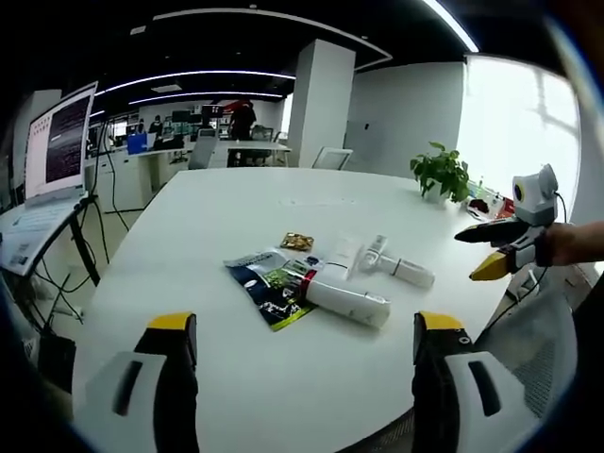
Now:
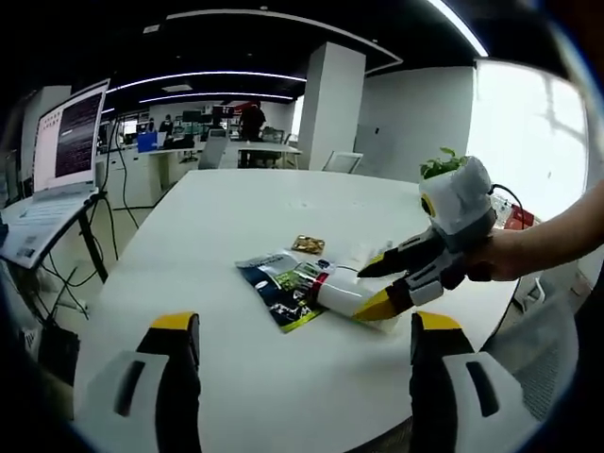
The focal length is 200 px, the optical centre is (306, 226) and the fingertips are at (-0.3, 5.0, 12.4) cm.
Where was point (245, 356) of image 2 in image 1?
[237, 355]
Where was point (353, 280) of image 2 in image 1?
[342, 277]
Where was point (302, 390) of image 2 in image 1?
[295, 388]
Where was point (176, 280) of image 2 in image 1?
[168, 281]
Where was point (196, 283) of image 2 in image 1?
[187, 284]
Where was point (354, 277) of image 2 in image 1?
[343, 274]
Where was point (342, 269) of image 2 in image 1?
[331, 265]
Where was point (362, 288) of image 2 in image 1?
[351, 284]
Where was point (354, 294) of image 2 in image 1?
[343, 291]
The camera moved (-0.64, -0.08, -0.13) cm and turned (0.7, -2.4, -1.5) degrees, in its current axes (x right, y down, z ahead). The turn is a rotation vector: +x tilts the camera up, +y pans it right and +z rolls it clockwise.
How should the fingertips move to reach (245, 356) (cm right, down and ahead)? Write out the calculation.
Match in image 1: (237, 355)
Lens distortion: too large to triangulate
Depth ≈ 18.9 cm
Right of the camera ≈ -7.1 cm
Down from the camera ≈ 15.1 cm
Offset = (right, down, depth) - fingertips = (-7.1, 15.1, 18.9) - (-0.3, 5.0, 12.4) = (-6.8, 10.1, 6.5) cm
Between the fingers? no
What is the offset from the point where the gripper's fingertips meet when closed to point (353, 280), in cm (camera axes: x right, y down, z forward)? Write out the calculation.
Match in image 1: (342, 277)
Lens distortion: small
Corrected for the turn = (342, 277) rotated by (-0.7, 2.4, 1.5) degrees = (349, 281)
Disparity in x = 349 - 353 = -4 px, too small to triangulate
Depth ≈ 29.8 cm
Right of the camera ≈ 7.3 cm
Down from the camera ≈ 8.5 cm
Offset = (right, down, depth) - fingertips = (7.3, 8.5, 29.8) - (-0.3, 5.0, 12.4) = (7.6, 3.5, 17.4) cm
Between the fingers? no
